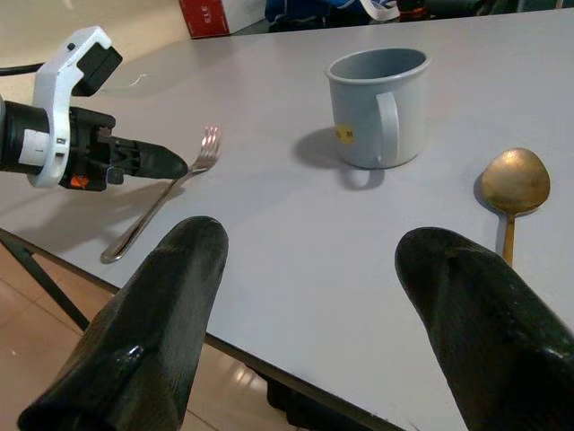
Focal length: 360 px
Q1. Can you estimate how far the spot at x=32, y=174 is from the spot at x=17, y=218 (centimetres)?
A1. Approximately 18.2 cm.

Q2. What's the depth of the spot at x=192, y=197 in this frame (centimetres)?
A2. Approximately 34.0 cm.

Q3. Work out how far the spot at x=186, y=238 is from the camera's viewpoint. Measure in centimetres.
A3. Approximately 8.5 cm.

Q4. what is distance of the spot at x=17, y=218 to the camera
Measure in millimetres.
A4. Approximately 377 mm.

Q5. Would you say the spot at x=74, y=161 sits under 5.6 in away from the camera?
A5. Nope.

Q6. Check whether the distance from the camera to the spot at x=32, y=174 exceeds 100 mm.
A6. Yep.

